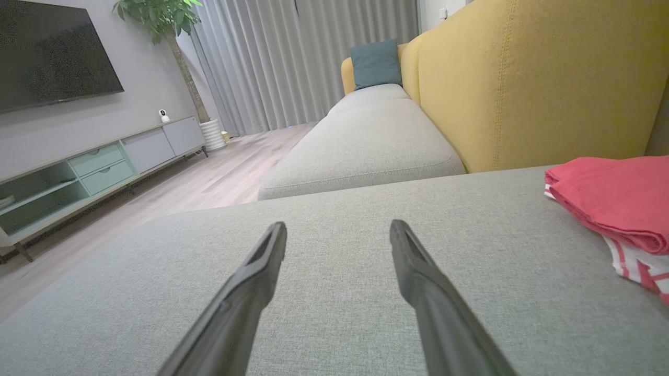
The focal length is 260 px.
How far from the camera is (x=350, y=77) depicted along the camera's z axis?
266.6 centimetres

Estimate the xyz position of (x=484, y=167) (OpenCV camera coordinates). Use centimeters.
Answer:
(33.5, -9.2, 57.2)

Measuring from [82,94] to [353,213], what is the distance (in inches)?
111.88

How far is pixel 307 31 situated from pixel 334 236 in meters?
3.752

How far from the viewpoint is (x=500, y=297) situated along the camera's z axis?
20.5cm

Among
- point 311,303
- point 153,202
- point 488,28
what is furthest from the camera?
point 153,202

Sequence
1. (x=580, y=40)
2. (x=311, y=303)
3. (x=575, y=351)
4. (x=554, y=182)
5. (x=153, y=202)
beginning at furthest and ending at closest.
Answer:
(x=153, y=202)
(x=580, y=40)
(x=554, y=182)
(x=311, y=303)
(x=575, y=351)

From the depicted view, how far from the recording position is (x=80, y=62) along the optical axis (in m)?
2.027

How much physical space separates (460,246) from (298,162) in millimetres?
575

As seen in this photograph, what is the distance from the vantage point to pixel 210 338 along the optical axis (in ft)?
0.198

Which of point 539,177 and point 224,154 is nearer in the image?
point 539,177

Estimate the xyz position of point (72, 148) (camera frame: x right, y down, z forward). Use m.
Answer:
(-2.089, -0.484, 1.963)

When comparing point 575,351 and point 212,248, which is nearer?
point 575,351

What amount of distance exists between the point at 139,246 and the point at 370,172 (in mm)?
498

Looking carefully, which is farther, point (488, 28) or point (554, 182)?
point (488, 28)

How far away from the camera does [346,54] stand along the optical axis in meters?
3.313

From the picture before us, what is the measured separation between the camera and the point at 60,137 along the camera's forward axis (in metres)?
1.891

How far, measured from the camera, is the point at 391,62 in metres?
2.464

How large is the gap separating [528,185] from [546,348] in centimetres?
25.1

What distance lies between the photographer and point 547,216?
0.276 m

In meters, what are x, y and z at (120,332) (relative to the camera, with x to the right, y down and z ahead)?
(-0.233, 0.135, 0.271)

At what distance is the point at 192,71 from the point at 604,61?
4186mm

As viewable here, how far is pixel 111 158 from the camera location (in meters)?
2.017
